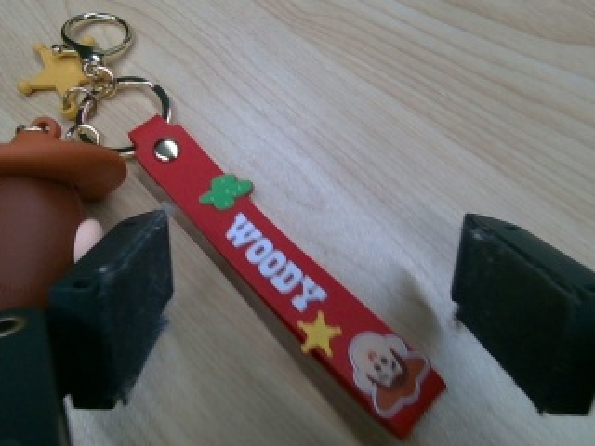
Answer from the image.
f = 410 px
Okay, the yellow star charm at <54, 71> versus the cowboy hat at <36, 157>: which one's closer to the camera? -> the cowboy hat
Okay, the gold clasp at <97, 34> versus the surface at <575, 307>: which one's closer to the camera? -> the surface at <575, 307>
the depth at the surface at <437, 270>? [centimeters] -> approximately 11.8 centimeters
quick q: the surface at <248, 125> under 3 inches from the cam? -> nope
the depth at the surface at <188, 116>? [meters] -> approximately 0.132 meters
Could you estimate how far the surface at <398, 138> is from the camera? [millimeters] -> approximately 134 millimeters
